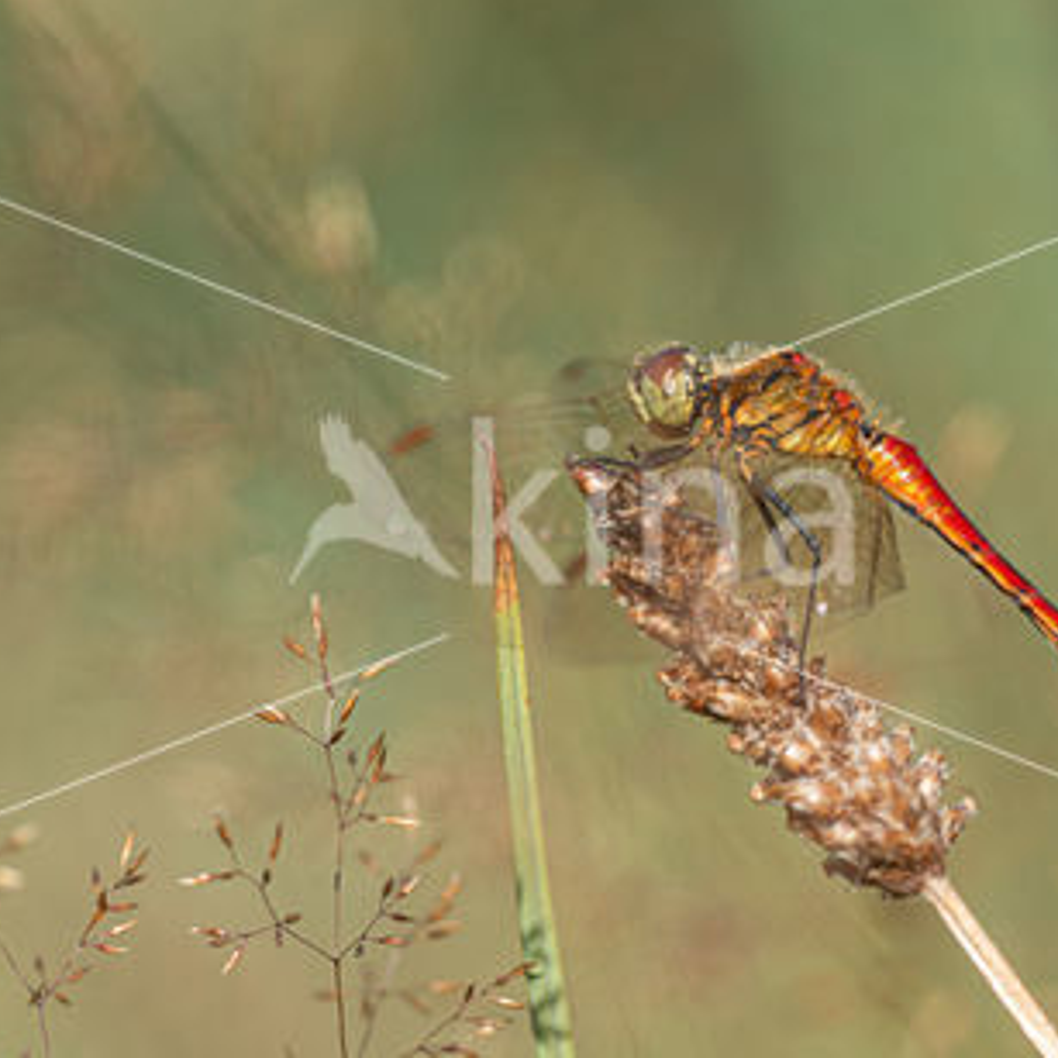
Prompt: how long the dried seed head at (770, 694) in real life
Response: ~3.1 cm

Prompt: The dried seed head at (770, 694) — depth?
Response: ~9.6 cm

